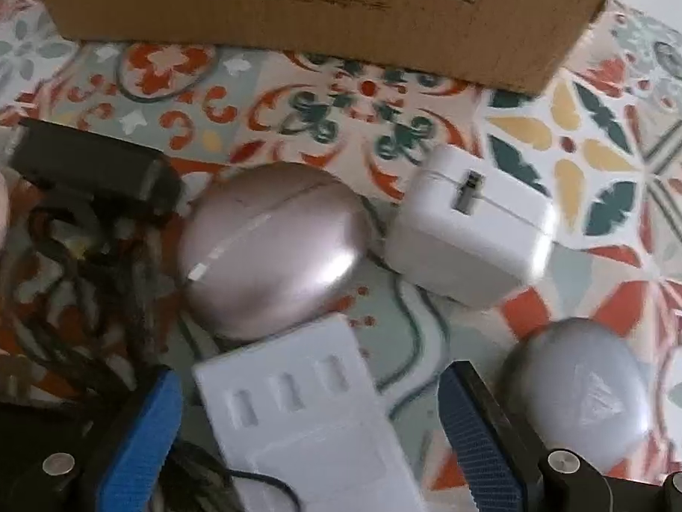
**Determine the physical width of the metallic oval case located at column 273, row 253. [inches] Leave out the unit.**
2.4

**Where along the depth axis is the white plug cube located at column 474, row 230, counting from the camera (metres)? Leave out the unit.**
0.114

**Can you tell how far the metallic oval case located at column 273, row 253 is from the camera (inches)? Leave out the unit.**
5.1

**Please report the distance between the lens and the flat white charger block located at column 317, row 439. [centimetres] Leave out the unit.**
12.2

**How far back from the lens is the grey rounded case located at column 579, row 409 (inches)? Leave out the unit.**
4.5

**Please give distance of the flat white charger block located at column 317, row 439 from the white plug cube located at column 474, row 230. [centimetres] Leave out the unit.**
7.2

